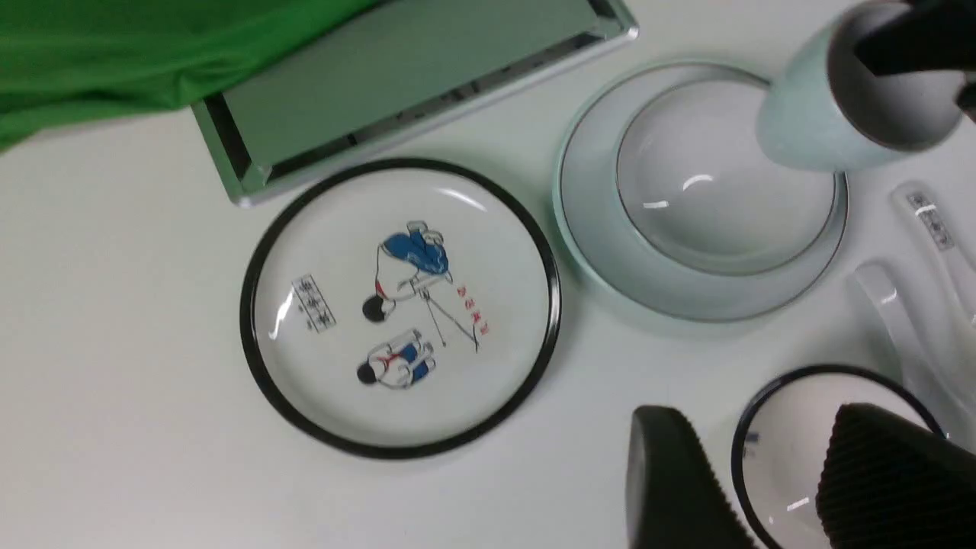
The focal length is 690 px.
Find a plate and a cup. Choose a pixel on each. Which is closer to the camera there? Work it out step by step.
Plate: pixel (401, 296), depth ≈ 42.2 cm
Cup: pixel (825, 142), depth ≈ 32.0 cm
Compare the depths: 32.0 < 42.2
Closer: cup
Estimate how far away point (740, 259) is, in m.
0.41
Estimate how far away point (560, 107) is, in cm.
46.2
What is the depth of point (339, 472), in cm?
40.2
